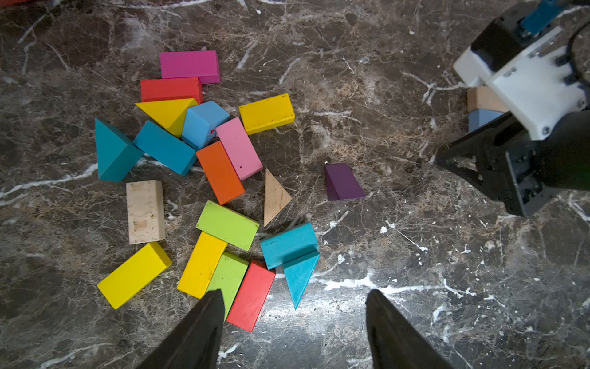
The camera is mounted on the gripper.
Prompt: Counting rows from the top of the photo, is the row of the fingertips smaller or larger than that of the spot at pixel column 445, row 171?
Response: larger

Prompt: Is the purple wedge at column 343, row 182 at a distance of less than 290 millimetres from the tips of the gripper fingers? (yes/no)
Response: yes

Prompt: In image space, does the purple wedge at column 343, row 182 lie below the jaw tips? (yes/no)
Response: no

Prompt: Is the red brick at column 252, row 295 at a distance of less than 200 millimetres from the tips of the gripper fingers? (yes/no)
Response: yes

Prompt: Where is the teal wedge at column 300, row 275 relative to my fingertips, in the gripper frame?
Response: right by 8 millimetres, down by 84 millimetres, forward by 85 millimetres

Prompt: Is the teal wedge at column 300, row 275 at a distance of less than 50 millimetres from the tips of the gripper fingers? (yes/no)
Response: no

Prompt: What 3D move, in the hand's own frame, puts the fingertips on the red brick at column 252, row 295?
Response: left by 42 millimetres, down by 108 millimetres, forward by 82 millimetres

